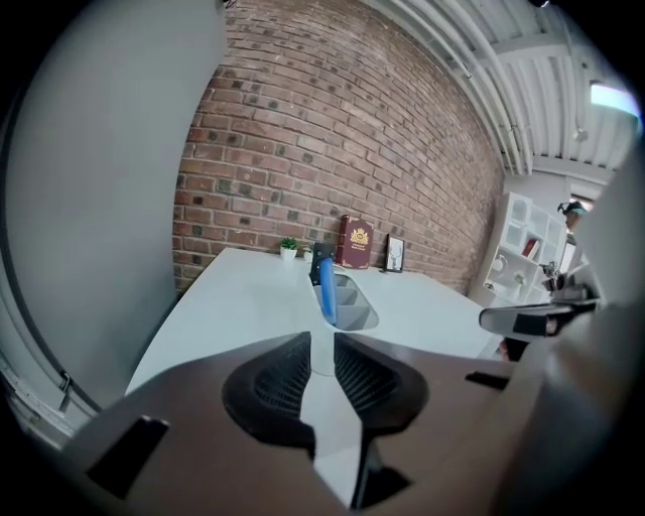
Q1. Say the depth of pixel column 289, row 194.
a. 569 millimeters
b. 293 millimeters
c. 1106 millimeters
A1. a. 569 millimeters

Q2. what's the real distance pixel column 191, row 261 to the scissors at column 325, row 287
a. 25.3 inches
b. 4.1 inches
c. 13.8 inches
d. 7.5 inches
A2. a. 25.3 inches

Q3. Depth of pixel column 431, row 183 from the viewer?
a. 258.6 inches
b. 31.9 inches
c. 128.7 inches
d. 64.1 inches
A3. b. 31.9 inches

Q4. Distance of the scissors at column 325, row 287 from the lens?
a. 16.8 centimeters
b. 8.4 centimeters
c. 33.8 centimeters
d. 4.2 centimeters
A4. a. 16.8 centimeters

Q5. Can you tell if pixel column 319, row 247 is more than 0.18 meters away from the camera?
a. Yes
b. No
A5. a. Yes

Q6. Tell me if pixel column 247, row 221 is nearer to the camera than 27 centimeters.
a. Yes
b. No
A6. b. No

